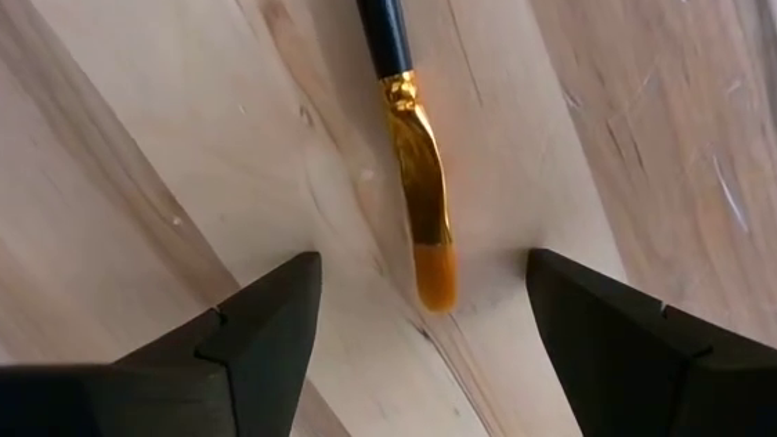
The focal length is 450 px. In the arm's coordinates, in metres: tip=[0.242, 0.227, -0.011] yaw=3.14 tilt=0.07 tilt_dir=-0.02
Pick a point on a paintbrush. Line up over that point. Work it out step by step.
Paintbrush: at (401, 119)
Going straight down, the gripper lands at: (431, 263)
Error right in the image ≈ -0.008 m
Error up in the image ≈ 0.037 m
Image right, in the arm's axes = (cos(yaw), sin(yaw)) = (cos(3.14), sin(3.14)) = (-1.000, 0.002)
Image up, in the arm's axes = (-sin(yaw), cos(yaw)) = (-0.002, -1.000)
Move = error right × image right + error up × image up = -0.008 × (-1.000, 0.002) + 0.037 × (-0.002, -1.000) = (0.008, -0.037) m
New position = tip + move = (0.242, 0.227) + (0.008, -0.037) = (0.250, 0.190) m
Length of the move = √(0.008² + (-0.037)²) = 0.038 m
Lined up to begin with (within 0.02 m)? 0.038 ≥ 0.02, so no
